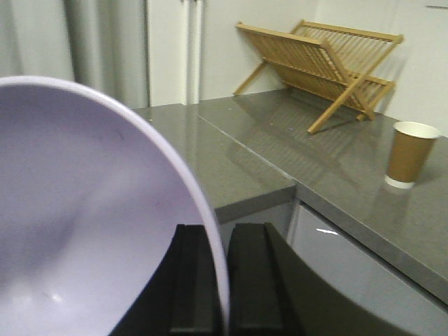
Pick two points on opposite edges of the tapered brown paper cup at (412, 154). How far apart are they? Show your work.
Actual size ≈ 14.4 cm
Endpoints: (407, 188), (418, 123)
Size in the image = √((418 - 407)² + (188 - 123)²) = 66 px
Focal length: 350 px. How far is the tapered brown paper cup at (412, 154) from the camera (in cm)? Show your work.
Depth = focal length × actual size / size in the image = 350 × 14.4 / 66 = 76.4 cm
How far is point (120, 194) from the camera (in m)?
0.155
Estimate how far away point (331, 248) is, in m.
0.736
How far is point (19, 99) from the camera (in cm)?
12.2
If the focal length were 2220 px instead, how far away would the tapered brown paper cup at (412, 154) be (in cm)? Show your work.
Depth = focal length × actual size / size in the image = 2220 × 14.4 / 66 = 484.4 cm
